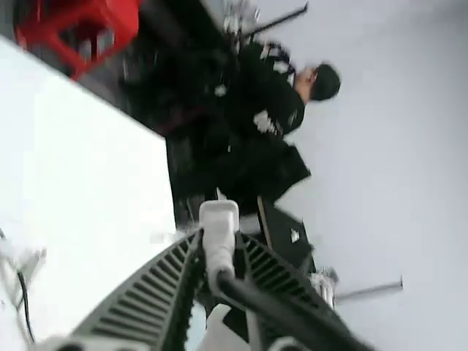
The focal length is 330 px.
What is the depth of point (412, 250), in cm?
221.0
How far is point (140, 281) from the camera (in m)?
0.093
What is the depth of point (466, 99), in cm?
229.5
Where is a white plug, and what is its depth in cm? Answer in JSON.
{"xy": [219, 223], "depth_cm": 12.1}
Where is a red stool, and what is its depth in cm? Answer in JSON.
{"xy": [80, 29], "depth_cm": 152.4}
